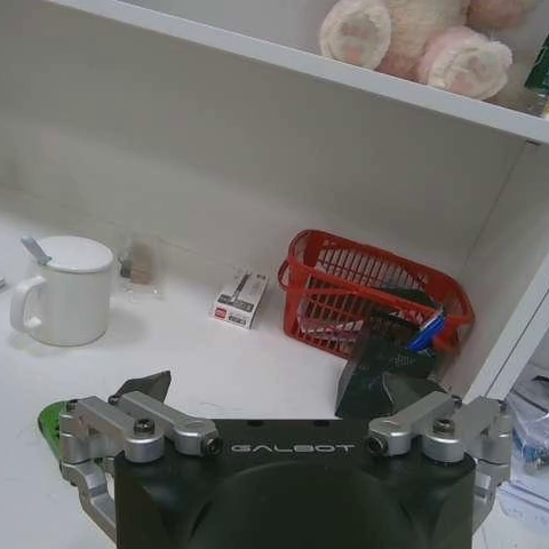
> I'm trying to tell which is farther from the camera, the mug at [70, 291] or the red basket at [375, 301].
the red basket
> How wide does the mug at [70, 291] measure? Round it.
roughly 0.10 m
